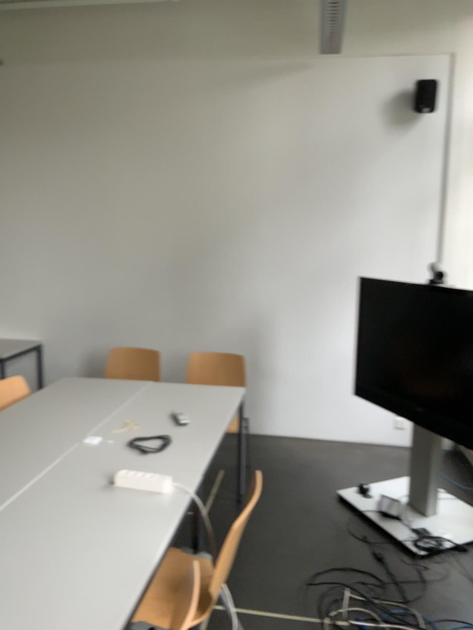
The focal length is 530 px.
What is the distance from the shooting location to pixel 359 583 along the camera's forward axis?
253cm

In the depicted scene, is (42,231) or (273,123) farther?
(42,231)

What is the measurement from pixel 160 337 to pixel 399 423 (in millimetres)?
2092

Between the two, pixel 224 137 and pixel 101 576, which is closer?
pixel 101 576

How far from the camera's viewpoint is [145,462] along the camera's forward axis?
2148 mm

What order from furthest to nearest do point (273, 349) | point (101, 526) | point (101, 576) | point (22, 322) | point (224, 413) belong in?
1. point (22, 322)
2. point (273, 349)
3. point (224, 413)
4. point (101, 526)
5. point (101, 576)

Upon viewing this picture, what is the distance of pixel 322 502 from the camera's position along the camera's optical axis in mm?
3330

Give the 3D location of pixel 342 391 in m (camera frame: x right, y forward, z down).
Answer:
(0.88, 4.34, 0.68)

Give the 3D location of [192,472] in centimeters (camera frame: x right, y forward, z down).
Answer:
(-17, 205, 64)

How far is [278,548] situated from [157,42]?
3765 millimetres

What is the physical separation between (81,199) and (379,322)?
8.72 feet

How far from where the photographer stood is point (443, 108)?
392 cm

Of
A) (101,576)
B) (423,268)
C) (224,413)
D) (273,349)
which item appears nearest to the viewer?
(101,576)

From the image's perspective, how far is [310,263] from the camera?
167 inches

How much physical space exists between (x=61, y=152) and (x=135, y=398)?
2515 millimetres

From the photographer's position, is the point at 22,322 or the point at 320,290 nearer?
the point at 320,290

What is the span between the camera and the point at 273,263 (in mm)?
4301

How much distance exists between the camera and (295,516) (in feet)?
10.3

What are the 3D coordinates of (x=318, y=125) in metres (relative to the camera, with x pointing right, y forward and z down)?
(0.64, 4.11, -1.41)

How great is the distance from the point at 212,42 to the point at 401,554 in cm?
379

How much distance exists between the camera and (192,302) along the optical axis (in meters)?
4.45

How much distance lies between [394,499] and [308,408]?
1.19 meters

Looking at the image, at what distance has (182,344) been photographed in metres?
4.49
